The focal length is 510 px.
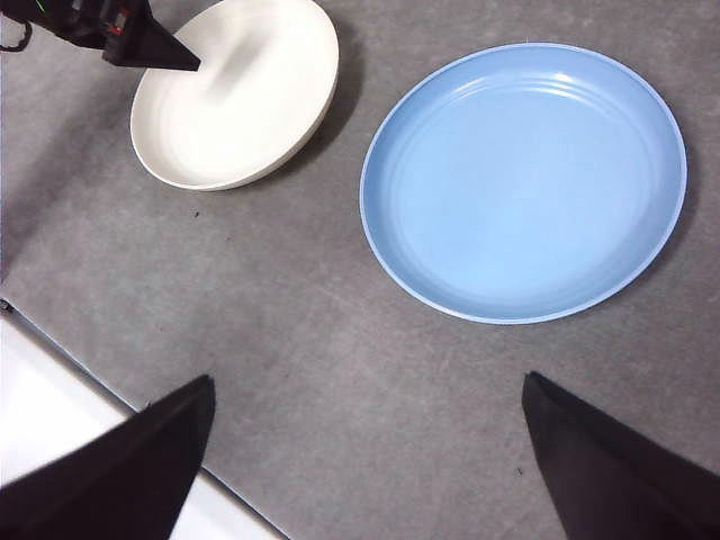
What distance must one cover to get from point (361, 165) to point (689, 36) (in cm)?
23.8

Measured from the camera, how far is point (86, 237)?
1.503 feet

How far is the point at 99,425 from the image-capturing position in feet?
1.262

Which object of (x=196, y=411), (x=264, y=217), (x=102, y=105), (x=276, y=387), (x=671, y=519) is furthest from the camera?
(x=102, y=105)

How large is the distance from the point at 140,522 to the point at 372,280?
27.2 cm

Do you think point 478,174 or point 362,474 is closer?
point 362,474

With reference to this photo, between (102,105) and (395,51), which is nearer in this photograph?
(395,51)

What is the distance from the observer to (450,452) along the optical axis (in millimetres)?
302

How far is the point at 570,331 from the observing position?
304 mm

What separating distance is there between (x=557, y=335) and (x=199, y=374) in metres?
0.250

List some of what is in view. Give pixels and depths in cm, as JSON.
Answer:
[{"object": "white strip", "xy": [43, 410], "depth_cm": 40.6}, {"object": "blue plate", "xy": [523, 181], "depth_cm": 34.1}, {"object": "white plate", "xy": [242, 101], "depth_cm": 44.1}]

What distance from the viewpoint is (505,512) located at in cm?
28.3

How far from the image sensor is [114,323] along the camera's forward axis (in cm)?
41.5

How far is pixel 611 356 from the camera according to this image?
0.292 metres

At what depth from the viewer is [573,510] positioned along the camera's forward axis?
99mm

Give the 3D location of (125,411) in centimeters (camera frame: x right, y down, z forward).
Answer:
(-18.3, 10.8, 38.4)

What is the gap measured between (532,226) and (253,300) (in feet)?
0.675

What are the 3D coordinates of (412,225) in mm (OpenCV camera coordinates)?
(30, -30, 354)
